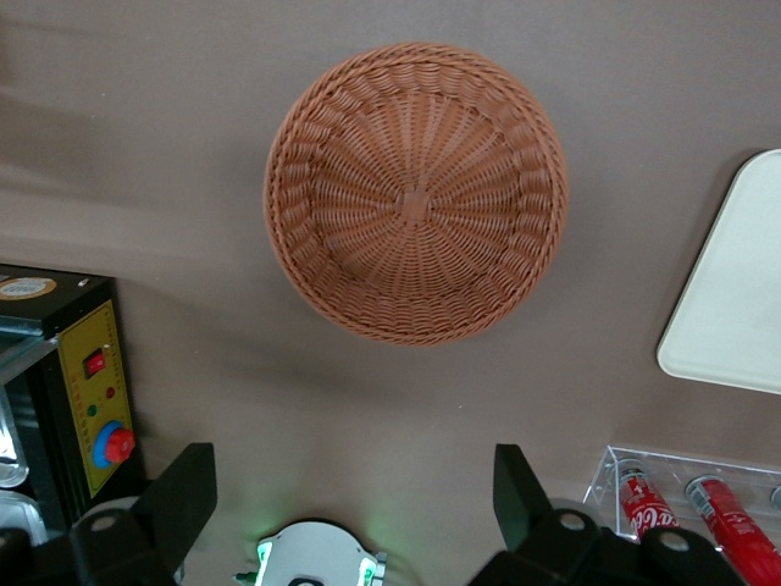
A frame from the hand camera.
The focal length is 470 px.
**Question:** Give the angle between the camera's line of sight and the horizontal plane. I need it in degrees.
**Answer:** 66

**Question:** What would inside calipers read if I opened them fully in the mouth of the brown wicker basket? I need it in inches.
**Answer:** 11

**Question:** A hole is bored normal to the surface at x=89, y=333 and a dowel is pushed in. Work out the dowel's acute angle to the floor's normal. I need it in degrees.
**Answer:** 88

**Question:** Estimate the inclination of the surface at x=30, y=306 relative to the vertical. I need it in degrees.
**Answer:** 0

